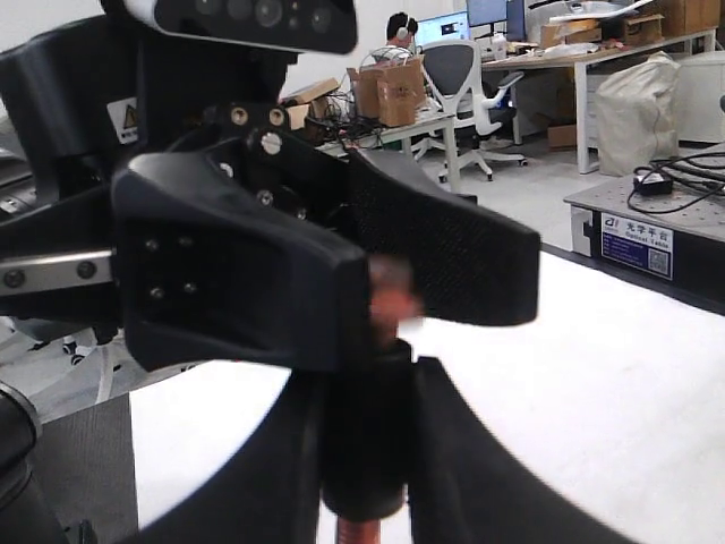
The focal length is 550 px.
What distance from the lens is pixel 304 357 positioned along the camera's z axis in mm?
100

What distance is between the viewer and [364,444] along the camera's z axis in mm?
106

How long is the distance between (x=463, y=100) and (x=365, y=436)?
13.866 feet

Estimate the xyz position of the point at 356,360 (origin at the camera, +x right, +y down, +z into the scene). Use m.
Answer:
(-0.002, 0.021, 0.102)

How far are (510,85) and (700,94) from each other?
1.298 meters

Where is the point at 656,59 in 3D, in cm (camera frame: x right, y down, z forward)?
(186.8, -120.3, 357.9)

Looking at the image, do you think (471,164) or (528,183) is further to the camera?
(471,164)

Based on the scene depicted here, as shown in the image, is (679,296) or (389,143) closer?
(679,296)

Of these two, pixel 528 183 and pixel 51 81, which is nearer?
pixel 51 81

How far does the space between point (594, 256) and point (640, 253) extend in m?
0.099

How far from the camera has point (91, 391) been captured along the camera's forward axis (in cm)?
221.7

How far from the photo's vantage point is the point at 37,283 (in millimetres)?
142

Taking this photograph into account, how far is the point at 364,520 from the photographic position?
0.109 metres

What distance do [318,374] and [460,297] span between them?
0.135 feet

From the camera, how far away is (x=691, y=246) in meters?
0.708

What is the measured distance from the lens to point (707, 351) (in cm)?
55.2

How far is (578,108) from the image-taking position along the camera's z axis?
390.3 cm

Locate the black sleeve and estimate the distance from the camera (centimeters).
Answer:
[363,465], 10.6 centimeters
